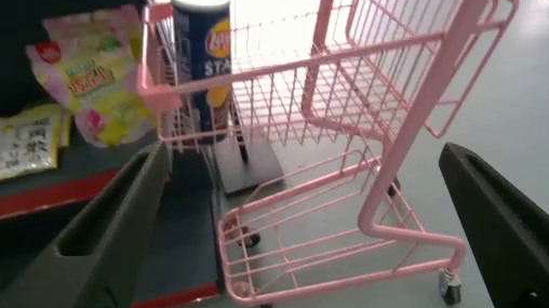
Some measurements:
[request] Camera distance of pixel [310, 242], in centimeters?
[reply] about 104.8 centimeters
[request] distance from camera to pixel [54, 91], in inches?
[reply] about 24.5 inches
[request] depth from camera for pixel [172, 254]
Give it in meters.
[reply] about 0.943 meters
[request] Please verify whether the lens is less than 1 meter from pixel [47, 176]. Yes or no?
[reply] yes
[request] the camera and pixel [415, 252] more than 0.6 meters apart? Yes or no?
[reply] yes
